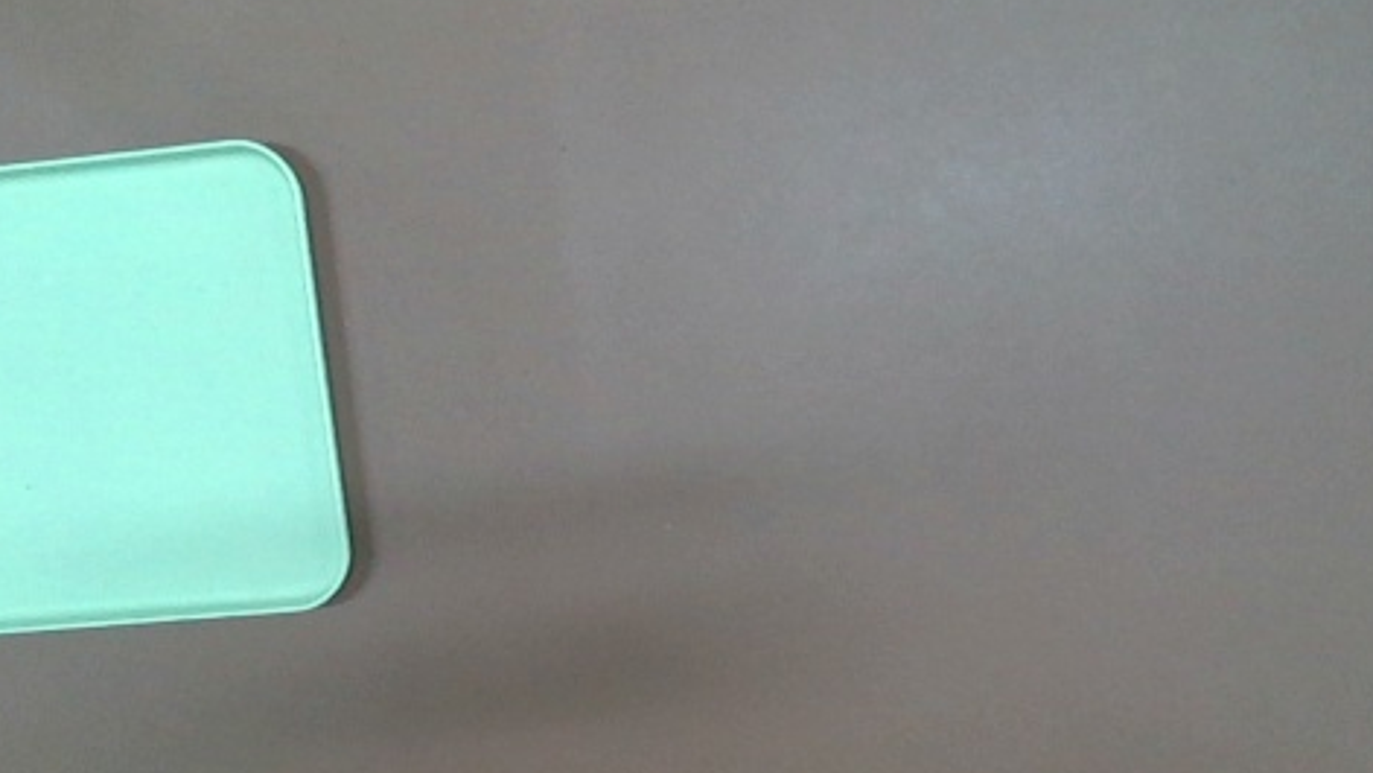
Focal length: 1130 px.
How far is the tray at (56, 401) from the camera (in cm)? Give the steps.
True size ≈ 26.6 cm
Edges: (32, 166), (68, 625)
Apparent size = sqrt((68 - 32)^2 + (625 - 166)^2) = 460 px
Depth = focal length * true size / apparent size = 1130 * 26.6 / 460 = 65.3 cm
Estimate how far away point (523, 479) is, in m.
0.641
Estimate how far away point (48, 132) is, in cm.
62.9
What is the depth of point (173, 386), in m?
0.642
